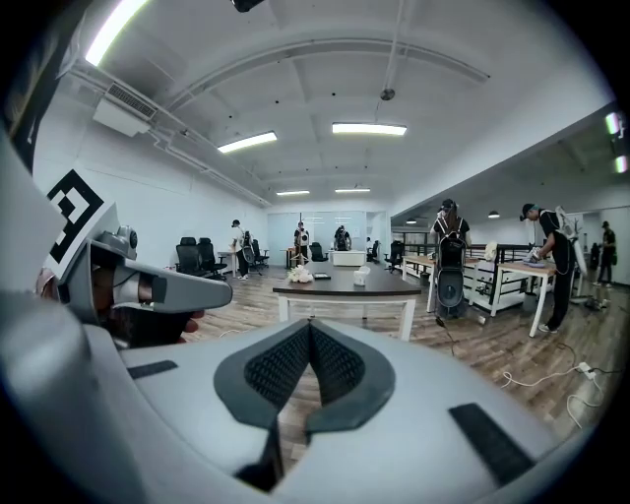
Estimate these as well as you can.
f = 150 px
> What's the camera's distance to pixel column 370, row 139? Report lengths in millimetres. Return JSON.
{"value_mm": 3170}
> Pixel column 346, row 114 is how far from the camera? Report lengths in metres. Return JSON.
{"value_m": 2.432}
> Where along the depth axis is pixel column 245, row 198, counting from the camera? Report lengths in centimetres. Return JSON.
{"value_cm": 518.9}
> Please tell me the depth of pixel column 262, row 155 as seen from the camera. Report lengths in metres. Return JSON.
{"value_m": 3.958}
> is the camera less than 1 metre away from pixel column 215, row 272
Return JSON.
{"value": false}
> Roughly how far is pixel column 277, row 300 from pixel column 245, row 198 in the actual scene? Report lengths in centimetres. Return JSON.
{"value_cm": 432.5}
